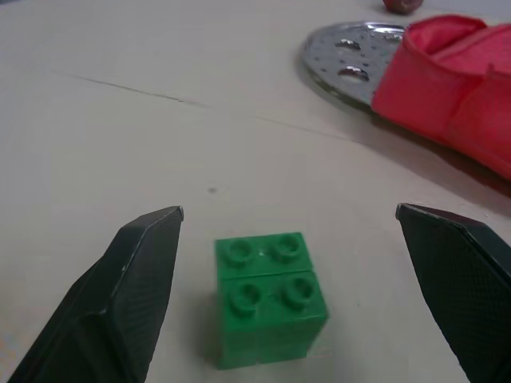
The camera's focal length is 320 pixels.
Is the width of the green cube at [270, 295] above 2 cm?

Yes.

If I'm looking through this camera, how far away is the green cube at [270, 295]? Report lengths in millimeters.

99

